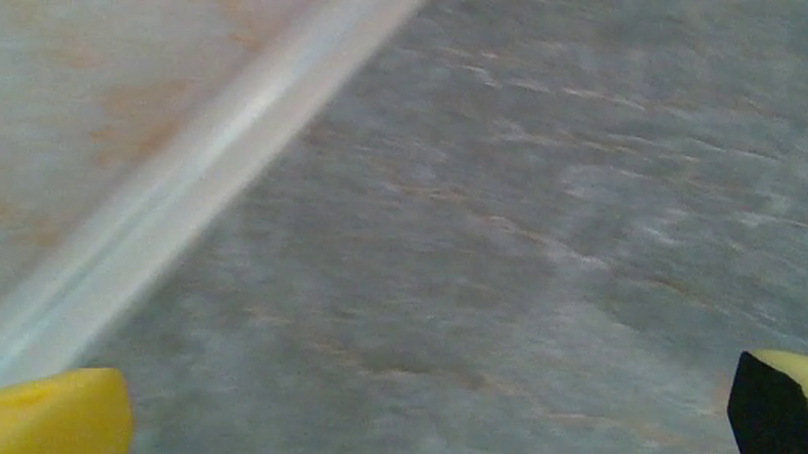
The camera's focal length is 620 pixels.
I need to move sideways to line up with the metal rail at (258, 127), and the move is 7.0cm left.
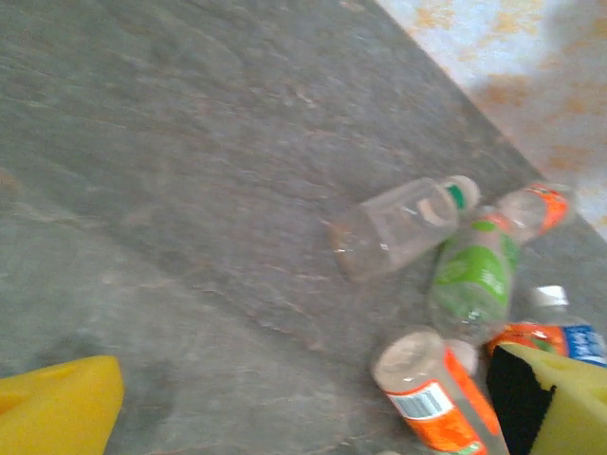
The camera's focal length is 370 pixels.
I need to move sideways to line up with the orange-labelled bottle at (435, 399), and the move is 8.9cm right.
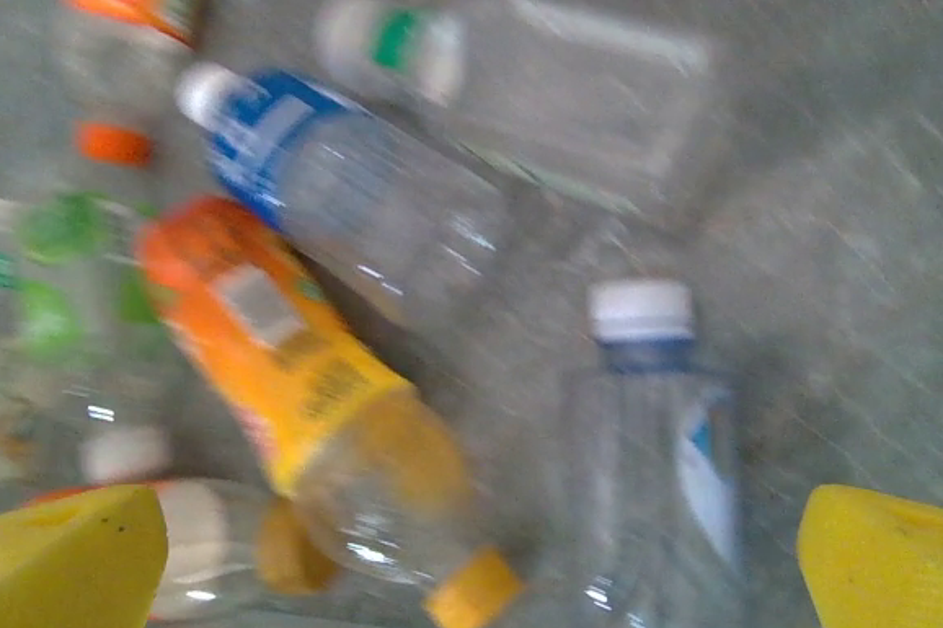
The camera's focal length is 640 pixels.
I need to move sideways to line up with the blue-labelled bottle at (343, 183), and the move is 5.1cm left.
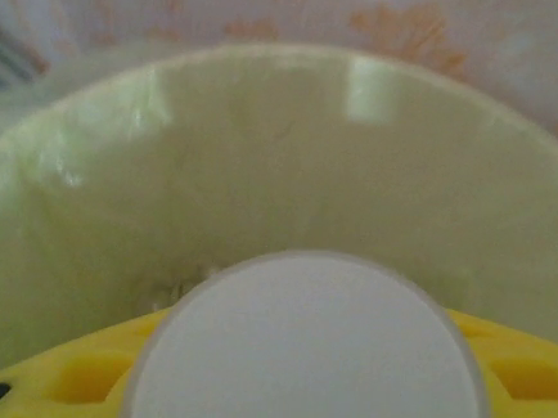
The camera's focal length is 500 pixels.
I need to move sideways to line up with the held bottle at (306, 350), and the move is 0.1cm left.
